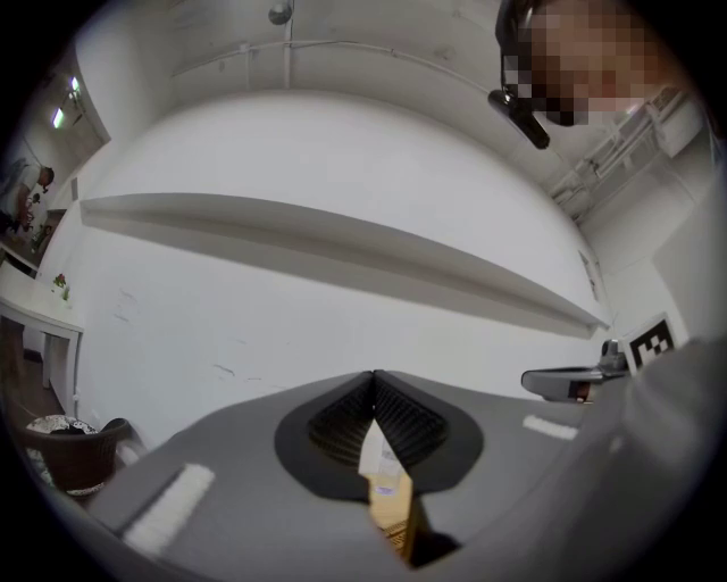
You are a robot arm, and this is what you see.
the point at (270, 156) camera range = 50.5 cm
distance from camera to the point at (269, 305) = 48.5 cm
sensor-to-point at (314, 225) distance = 51.4 cm
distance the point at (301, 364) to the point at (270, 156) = 74.5 cm
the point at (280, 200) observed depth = 43.1 cm
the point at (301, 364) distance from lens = 44.8 cm
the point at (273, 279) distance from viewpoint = 51.4 cm
